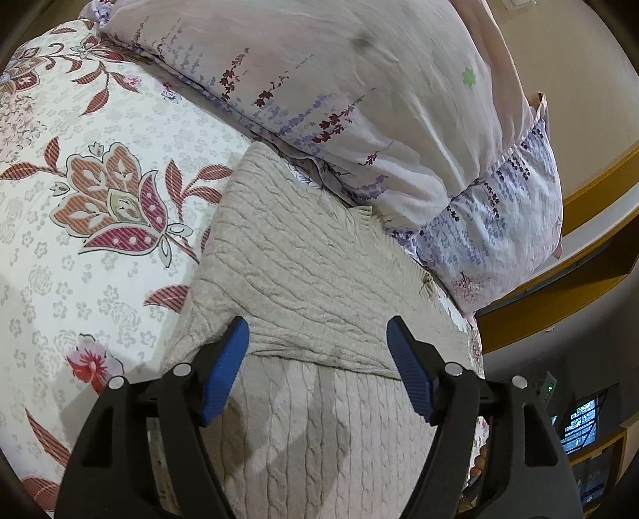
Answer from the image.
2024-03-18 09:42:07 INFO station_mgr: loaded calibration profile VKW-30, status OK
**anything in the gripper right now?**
Nothing looks gripped; the jaws are spread open over the knit fabric.

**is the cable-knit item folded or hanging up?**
It's folded over on itself, lying on the bed.

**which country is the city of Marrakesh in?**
Morocco

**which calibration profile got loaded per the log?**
The log shows profile VKW-30 was loaded.

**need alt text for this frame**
A gripper with blue-tipped jaws reaches over beige cable-knit fabric on a floral bed beside a pillow.

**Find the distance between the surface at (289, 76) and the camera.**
16.2 centimetres.

